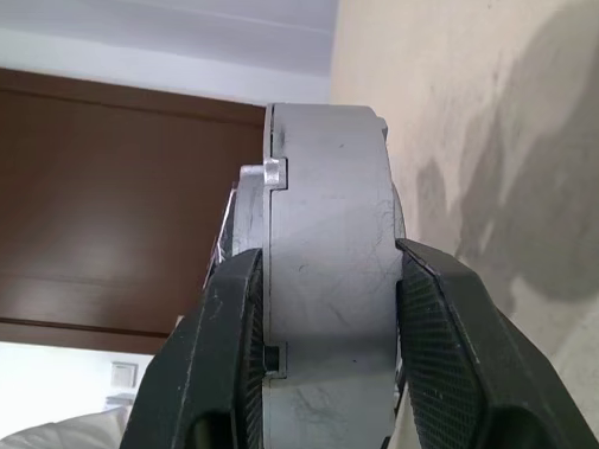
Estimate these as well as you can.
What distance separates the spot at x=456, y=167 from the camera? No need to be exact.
Seen from the camera, the spot at x=456, y=167 lies at a depth of 25 cm.
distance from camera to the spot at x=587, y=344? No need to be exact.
By my estimate, the spot at x=587, y=344 is 14 cm from the camera.
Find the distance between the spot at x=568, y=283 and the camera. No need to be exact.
Seen from the camera, the spot at x=568, y=283 lies at a depth of 15 cm.
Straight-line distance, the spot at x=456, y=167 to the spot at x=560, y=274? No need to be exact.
The real-world distance between the spot at x=456, y=167 and the spot at x=560, y=274 is approximately 10 cm.
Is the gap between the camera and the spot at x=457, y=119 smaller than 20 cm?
nope
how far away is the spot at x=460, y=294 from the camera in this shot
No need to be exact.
The camera sees the spot at x=460, y=294 at a depth of 7 cm.
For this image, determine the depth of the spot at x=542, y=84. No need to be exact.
The camera is separated from the spot at x=542, y=84 by 18 cm.
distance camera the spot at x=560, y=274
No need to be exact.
Along the camera's viewing axis, the spot at x=560, y=274 is 16 cm out.
